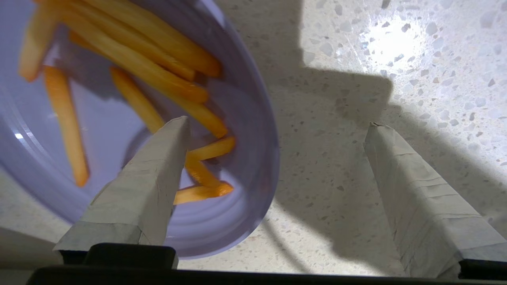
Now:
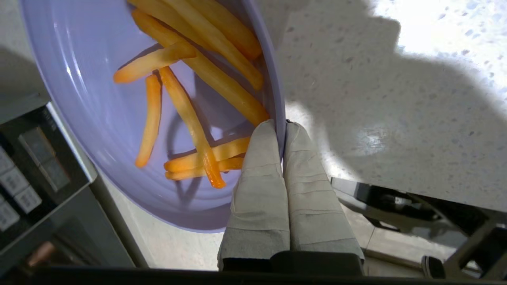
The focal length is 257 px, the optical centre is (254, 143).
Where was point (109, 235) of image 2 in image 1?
out of view
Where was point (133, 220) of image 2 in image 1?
out of view
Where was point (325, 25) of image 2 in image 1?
[293, 195]
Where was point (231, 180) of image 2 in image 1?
out of view
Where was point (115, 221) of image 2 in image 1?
out of view
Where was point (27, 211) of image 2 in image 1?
out of view
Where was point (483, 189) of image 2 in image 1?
out of view
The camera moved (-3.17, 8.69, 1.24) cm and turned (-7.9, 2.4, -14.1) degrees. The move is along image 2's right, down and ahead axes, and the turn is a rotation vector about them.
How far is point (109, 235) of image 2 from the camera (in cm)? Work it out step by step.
In image 1: out of view, so can't triangulate
Depth ≈ 35.6 cm
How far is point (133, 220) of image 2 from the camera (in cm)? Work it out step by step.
In image 1: out of view, so can't triangulate
Depth ≈ 36.1 cm
